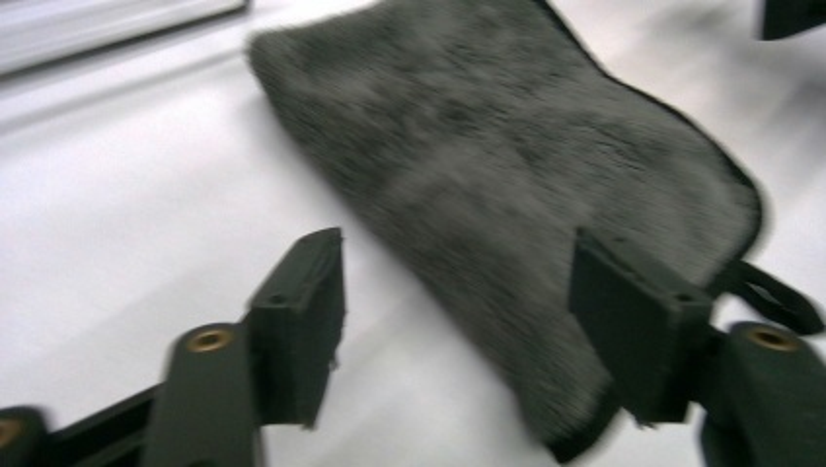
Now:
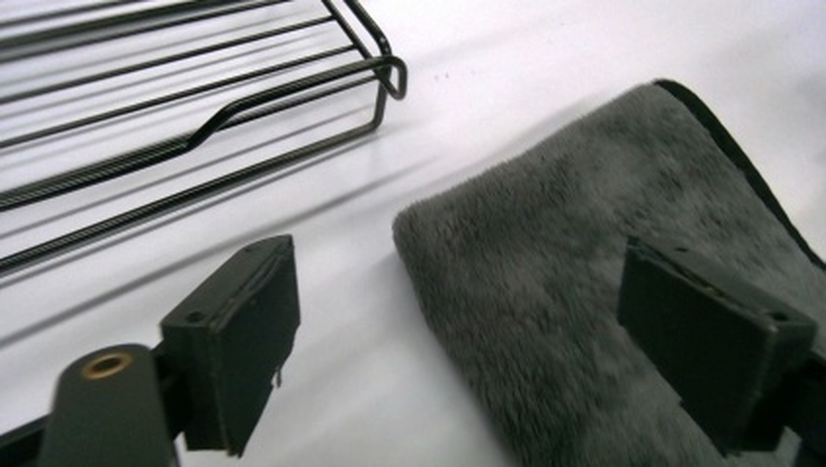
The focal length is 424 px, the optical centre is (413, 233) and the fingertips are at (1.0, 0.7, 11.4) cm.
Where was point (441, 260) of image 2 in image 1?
[285, 70]
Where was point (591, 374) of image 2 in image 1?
[405, 138]
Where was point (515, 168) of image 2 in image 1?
[352, 11]
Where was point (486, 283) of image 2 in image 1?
[323, 87]
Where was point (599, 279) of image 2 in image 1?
[420, 82]
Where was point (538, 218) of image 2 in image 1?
[370, 46]
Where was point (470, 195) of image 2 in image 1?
[312, 28]
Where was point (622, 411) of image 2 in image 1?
[430, 161]
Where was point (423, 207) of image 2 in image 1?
[269, 35]
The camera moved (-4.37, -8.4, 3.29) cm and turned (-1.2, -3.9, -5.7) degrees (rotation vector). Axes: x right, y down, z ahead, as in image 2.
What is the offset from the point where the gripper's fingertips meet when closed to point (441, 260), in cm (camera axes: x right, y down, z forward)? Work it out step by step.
Match in image 1: (285, 70)
Lens distortion: small
With the camera's turn undone = (285, 70) rotated by (1.2, 3.9, 5.7) degrees = (332, 52)
Disparity in y = 52 - 260 = -208 px
Pixels from centre = 52 - 233 = -181 px
Depth = (focal length * move down - pixels from centre * move ahead) / disparity = (424 * (-8.4) - (-181) * 3.29) / (-208) = (-3561.6 - (-595.49)) / (-208) = -2966.11 / (-208) = 14.3 cm
Right of the camera = (x - centre x) * depth / focal length = (441 - 413) * 14.3 / 424 = 0.9 cm
Down from the camera = (y - centre y) * depth / focal length = (260 - 233) * 14.3 / 424 = 0.9 cm
From the fingertips = (right, down, depth) - fingertips = (0.9, 0.9, 14.3) - (1.0, 0.7, 11.4) = (-0.1, 0.2, 2.9) cm
Between the fingers? no
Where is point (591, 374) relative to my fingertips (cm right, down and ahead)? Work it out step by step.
Match in image 1: (405, 138)
Lens distortion: small
With the camera's turn undone = (405, 138) rotated by (1.2, 3.9, 5.7) degrees = (444, 130)
Disparity in y = 130 - 374 = -244 px
Pixels from centre = 130 - 233 = -103 px
Depth = (focal length * move down - pixels from centre * move ahead) / disparity = (424 * (-8.4) - (-103) * 3.29) / (-244) = (-3561.6 - (-338.87)) / (-244) = -3222.73 / (-244) = 13.2 cm
Right of the camera = (x - centre x) * depth / focal length = (591 - 413) * 13.2 / 424 = 5.5 cm
Down from the camera = (y - centre y) * depth / focal length = (374 - 233) * 13.2 / 424 = 4.4 cm
From the fingertips = (right, down, depth) - fingertips = (5.5, 4.4, 13.2) - (1.0, 0.7, 11.4) = (4.5, 3.7, 1.8) cm
Between the fingers? no
